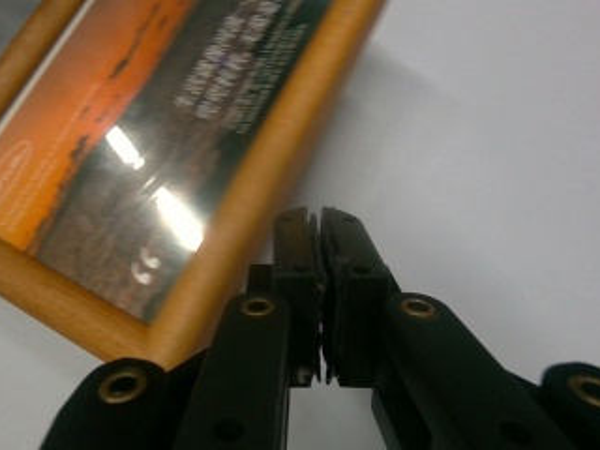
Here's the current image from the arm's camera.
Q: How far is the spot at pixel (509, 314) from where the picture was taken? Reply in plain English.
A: 14.7cm from the camera.
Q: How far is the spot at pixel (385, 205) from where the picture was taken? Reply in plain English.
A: 16.6cm from the camera.
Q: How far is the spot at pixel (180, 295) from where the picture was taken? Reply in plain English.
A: 11.7cm from the camera.
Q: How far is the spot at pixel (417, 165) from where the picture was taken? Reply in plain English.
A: 17.6cm from the camera.
